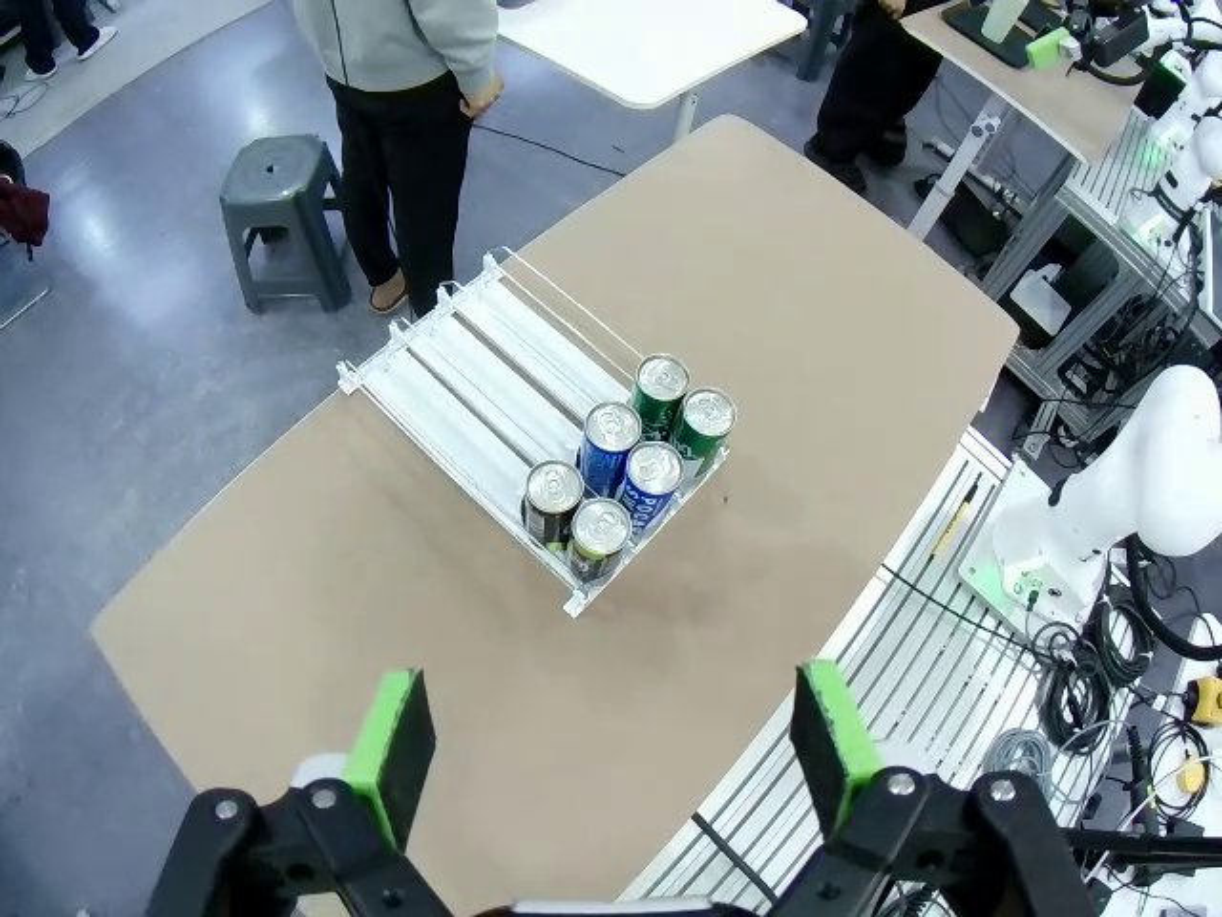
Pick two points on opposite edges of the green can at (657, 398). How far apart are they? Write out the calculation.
Actual size ≈ 4.5 cm
Edges: (633, 390), (678, 405)
Size in pixels = √((678 − 633)² + (405 − 390)²) = 47 px
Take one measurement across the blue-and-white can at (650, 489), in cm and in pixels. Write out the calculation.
Actual size ≈ 4.3 cm
Edges: (625, 485), (674, 493)
Size in pixels = √((674 − 625)² + (493 − 485)²) = 50 px
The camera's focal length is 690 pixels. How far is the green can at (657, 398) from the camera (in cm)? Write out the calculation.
Depth = focal length × actual size ÷ size in pixels = 690 × 4.5 ÷ 47 = 66.1 cm
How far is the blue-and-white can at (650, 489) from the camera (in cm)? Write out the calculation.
Depth = focal length × actual size ÷ size in pixels = 690 × 4.3 ÷ 50 = 59.3 cm
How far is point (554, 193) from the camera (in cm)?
213.5
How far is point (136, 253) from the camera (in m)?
1.831
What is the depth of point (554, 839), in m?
0.591
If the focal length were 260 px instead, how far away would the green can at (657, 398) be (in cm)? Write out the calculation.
Depth = focal length × actual size ÷ size in pixels = 260 × 4.5 ÷ 47 = 24.9 cm
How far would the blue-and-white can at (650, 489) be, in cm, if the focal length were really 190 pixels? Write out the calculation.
Depth = focal length × actual size ÷ size in pixels = 190 × 4.3 ÷ 50 = 16.3 cm
